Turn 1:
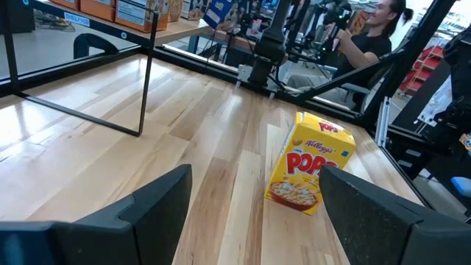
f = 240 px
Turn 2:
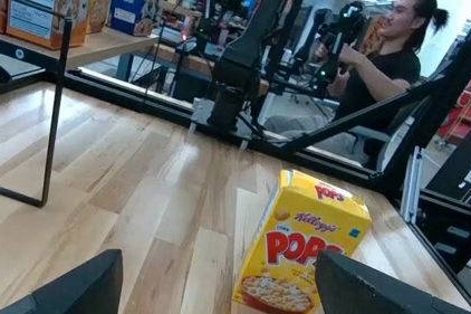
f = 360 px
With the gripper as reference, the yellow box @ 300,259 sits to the right.
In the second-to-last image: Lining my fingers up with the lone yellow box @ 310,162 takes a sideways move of 0.081 metres to the right.
